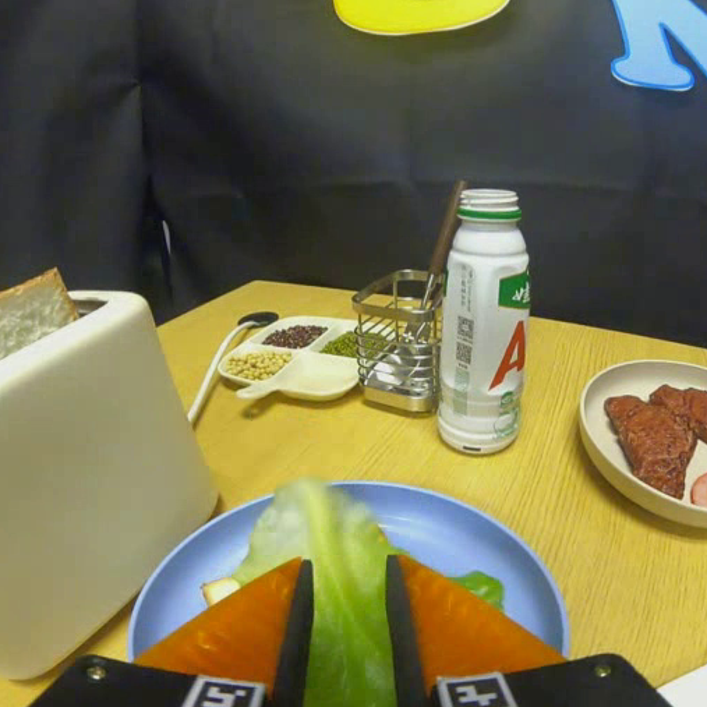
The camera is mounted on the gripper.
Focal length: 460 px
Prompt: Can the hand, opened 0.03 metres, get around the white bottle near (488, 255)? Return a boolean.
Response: False

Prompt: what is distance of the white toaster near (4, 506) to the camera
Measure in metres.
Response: 0.142

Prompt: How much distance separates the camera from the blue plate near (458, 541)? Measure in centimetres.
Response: 23.1

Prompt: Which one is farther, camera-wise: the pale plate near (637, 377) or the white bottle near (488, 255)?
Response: pale plate

